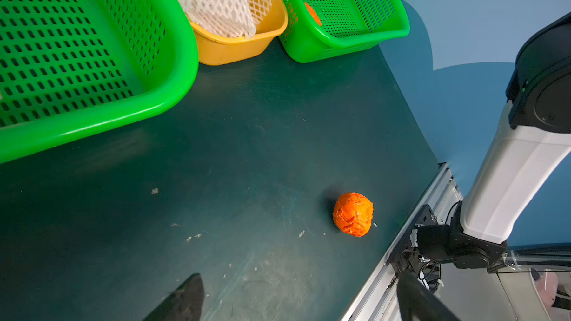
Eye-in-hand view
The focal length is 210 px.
- Say whether the arm needs to shift left or right to align with the orange at pixel [352, 215].
- right
- The perforated green plastic basket at pixel [98, 45] — left of the gripper or not?
- yep
- How far forward until the jaws are level with the perforated green plastic basket at pixel [98, 45]?
- 7.1 inches
- Give the along-axis distance from the fingertip plane to the orange at pixel [352, 215].
- 6.7 inches
- Tell me the up/down offset of the perforated green plastic basket at pixel [98, 45] relative to the end effector's line of sight in the wrist image.
- 3.1 inches up
